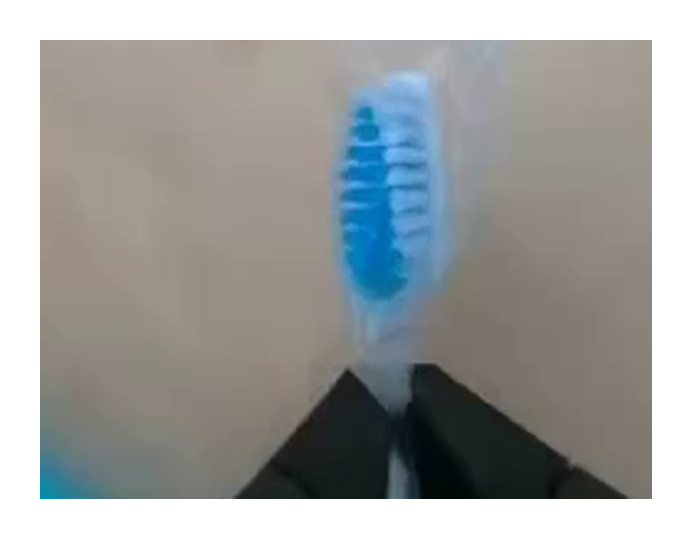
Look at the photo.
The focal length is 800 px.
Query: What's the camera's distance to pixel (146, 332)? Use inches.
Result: ~5.2 inches
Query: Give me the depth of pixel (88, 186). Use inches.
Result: ~5.4 inches
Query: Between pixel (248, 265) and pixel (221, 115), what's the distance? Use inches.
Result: ~1.0 inches
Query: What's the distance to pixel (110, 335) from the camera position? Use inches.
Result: ~5.3 inches
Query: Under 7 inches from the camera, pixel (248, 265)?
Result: Yes
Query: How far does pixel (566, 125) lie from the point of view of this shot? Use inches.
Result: ~4.8 inches
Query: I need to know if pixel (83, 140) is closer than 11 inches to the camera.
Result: Yes
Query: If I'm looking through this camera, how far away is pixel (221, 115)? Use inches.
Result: ~5.2 inches
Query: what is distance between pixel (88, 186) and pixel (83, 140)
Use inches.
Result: ~0.3 inches
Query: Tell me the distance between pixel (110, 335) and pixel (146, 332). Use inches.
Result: ~0.3 inches
